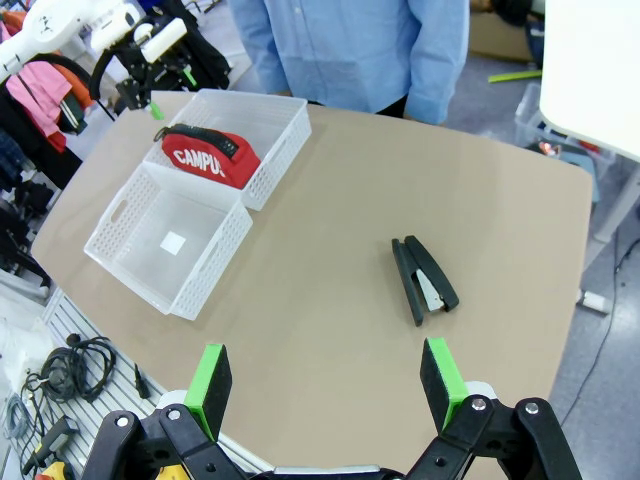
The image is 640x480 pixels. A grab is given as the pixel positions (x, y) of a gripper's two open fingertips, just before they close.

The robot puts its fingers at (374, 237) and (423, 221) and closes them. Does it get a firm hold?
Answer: No

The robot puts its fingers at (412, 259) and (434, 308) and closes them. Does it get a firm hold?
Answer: No

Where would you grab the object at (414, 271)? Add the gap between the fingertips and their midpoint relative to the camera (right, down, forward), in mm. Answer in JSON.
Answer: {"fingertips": [[396, 289], [446, 269]], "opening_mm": 74, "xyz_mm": [137, 44, 476]}

